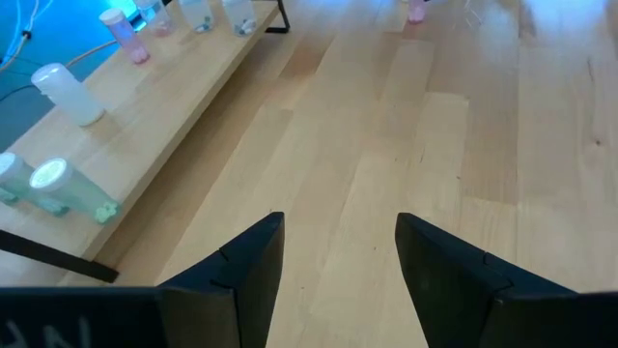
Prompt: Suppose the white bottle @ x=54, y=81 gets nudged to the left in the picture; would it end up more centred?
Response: no

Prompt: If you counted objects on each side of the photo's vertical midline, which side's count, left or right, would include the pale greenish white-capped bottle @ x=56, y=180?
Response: left

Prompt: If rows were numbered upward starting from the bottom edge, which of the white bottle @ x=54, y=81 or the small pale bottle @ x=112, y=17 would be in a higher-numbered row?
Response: the small pale bottle

